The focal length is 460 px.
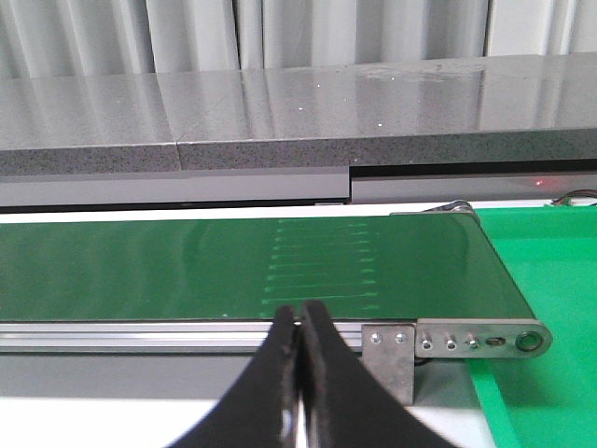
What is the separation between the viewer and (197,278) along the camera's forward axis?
0.351m

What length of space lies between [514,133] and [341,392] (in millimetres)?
554

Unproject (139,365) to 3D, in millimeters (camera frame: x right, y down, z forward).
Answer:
(-125, 122, 371)

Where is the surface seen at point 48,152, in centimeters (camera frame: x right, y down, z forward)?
(-32.4, -8.0, 60.8)

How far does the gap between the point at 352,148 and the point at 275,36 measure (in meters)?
0.689

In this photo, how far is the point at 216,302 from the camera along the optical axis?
323 millimetres

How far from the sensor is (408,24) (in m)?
1.139

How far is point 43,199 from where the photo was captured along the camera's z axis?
0.653m

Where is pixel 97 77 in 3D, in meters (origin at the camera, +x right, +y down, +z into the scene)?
(-0.480, -0.328, 1.123)

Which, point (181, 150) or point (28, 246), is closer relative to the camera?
point (28, 246)

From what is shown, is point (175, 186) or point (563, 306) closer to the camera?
point (563, 306)

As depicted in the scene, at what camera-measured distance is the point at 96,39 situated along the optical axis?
1205 mm

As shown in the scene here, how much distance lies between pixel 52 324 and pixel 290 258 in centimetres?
17.4

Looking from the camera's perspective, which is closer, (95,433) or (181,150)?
(95,433)

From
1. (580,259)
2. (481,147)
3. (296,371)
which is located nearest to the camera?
(296,371)

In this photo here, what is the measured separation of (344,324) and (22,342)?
8.77 inches

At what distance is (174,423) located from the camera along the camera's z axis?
31.8 cm

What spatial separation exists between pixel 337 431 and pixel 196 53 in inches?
49.22

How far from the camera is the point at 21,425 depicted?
0.324 meters

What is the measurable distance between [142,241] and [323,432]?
37.2 cm

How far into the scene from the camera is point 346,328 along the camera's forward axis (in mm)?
299

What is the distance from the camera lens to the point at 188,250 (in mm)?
390

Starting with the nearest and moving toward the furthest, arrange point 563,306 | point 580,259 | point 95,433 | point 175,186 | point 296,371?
point 296,371
point 95,433
point 563,306
point 580,259
point 175,186
